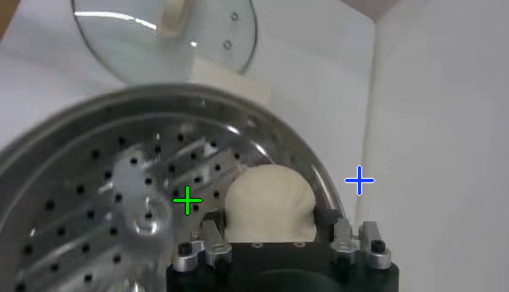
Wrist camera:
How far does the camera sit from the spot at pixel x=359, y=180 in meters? 0.543 meters
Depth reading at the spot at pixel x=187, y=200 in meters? 0.285 meters
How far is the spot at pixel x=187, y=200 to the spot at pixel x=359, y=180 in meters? 0.366 meters
